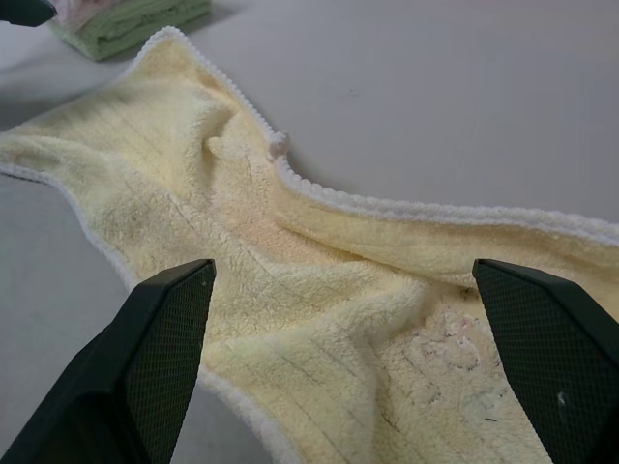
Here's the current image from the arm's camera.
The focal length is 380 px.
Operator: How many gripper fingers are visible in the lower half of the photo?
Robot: Two.
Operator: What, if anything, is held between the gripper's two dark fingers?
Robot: Nothing is visibly gripped.
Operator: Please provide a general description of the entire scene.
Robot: A pale yellow, fluffy cloth with a white stitched border lies rumpled across a plain grey surface. Two dark gripper fingers with textured inner faces extend into the view from the lower left and lower right. Folded green and pink fabric is partly visible at the upper left.
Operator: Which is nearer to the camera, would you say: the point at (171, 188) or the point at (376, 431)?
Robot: the point at (376, 431)
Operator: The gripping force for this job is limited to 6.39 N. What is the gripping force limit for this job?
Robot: 6.39 N.
